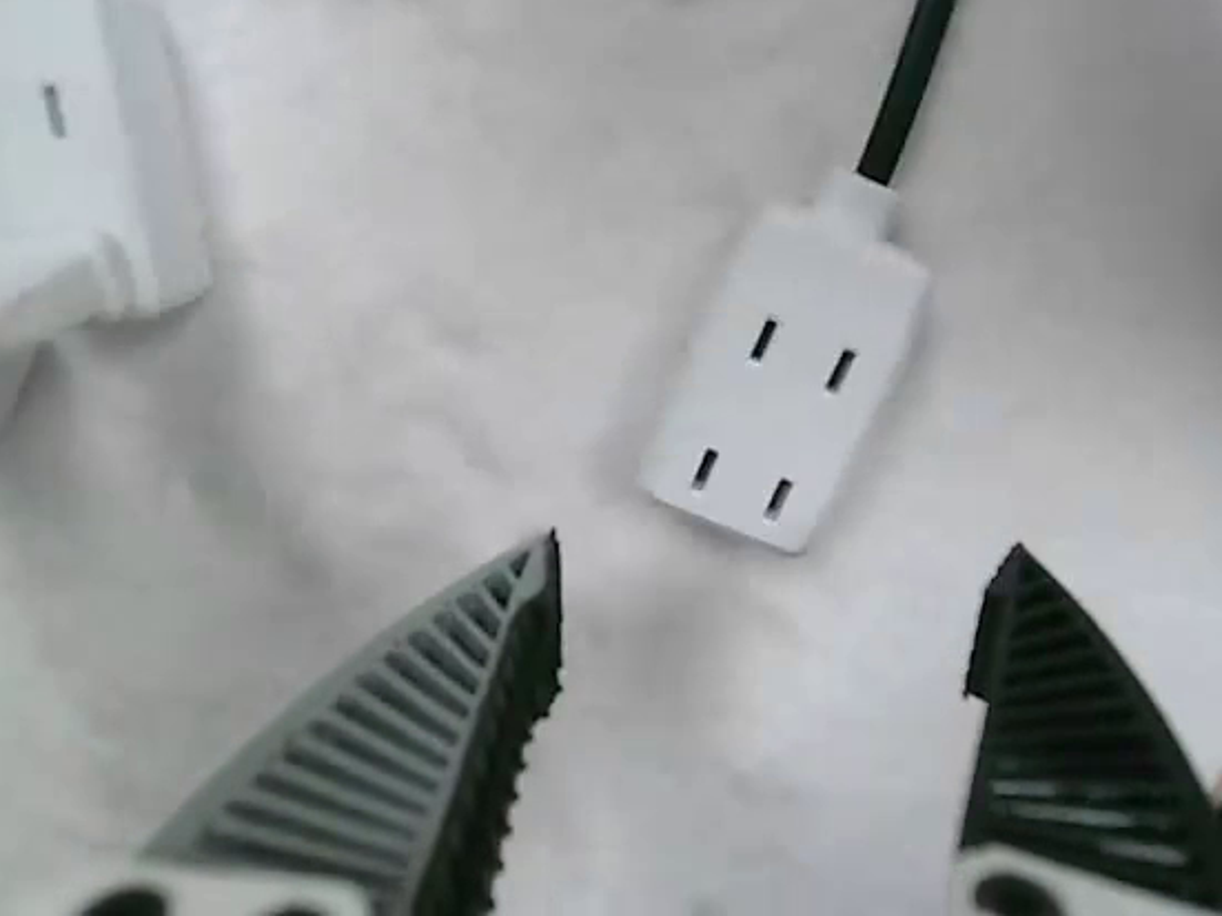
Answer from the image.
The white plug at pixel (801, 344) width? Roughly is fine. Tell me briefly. About 0.03 m across.
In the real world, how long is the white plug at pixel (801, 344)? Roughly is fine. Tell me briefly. Best guess, 0.06 m.
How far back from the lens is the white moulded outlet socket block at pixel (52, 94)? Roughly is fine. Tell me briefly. Maybe 0.14 m.
